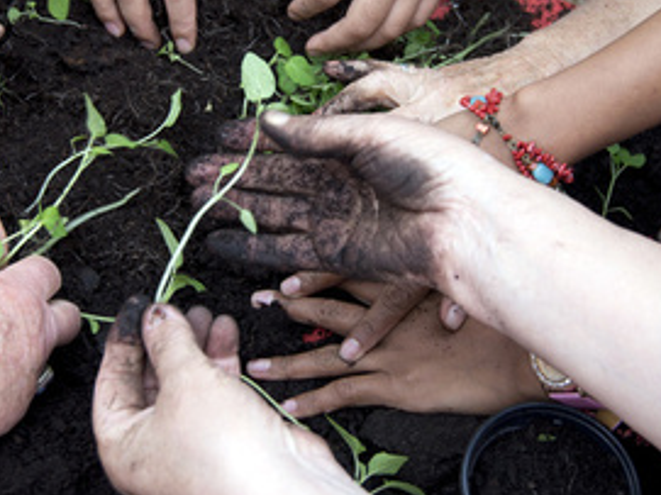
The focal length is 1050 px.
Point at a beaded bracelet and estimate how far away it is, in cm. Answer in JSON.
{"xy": [518, 147], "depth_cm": 50.3}
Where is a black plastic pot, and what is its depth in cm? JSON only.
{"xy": [550, 471], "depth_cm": 44.3}
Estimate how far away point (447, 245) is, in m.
0.427
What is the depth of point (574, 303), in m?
0.391
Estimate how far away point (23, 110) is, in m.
0.543
